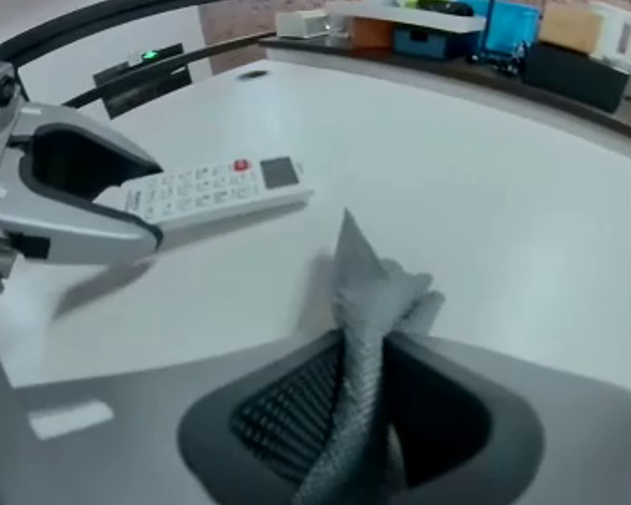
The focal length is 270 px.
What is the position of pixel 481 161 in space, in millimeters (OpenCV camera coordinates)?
(148, -78, 205)

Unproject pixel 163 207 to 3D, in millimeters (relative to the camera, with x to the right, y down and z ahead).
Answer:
(-97, -26, 166)

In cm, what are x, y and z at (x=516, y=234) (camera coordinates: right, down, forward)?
(13.3, -0.8, 15.2)

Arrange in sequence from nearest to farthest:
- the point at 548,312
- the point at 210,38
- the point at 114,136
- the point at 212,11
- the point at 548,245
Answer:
the point at 548,312 < the point at 548,245 < the point at 114,136 < the point at 212,11 < the point at 210,38

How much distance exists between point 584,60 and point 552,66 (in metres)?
0.06

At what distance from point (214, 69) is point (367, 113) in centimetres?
649.7

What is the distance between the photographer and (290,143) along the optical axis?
0.835ft

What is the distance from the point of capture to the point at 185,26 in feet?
13.96

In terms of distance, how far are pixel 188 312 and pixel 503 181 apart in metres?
0.24

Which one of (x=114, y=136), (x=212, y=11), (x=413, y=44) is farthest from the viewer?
(x=212, y=11)

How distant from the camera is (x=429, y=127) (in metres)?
0.25

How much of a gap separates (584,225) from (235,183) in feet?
0.85

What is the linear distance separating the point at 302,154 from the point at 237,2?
16.970ft

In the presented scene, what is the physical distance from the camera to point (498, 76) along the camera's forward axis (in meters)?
0.38

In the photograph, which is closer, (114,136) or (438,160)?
(114,136)

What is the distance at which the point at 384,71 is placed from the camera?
54.3cm

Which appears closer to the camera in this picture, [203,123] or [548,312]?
[548,312]

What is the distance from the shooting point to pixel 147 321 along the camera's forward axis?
152 millimetres

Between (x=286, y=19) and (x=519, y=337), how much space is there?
3.229 ft

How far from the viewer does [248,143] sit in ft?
0.86

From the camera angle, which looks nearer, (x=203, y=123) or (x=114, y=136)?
(x=114, y=136)

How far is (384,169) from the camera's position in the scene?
21.3 cm

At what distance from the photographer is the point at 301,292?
153mm
